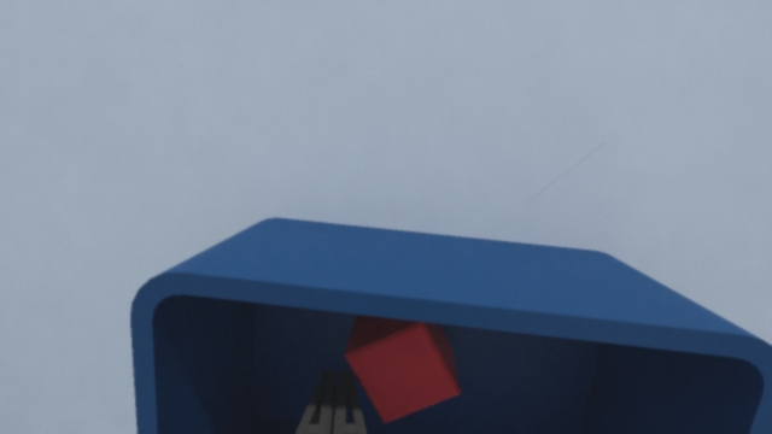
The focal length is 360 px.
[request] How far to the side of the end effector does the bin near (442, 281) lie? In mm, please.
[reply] Looks like 30 millimetres to the right.
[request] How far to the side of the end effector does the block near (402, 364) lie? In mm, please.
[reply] Looks like 21 millimetres to the right.
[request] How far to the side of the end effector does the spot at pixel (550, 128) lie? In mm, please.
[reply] Looks like 77 millimetres to the right.
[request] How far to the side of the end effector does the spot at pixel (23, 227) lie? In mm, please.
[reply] Looks like 134 millimetres to the left.
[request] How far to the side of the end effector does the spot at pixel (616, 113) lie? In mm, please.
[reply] Looks like 99 millimetres to the right.
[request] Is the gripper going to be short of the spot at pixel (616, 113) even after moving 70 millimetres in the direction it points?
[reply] No.
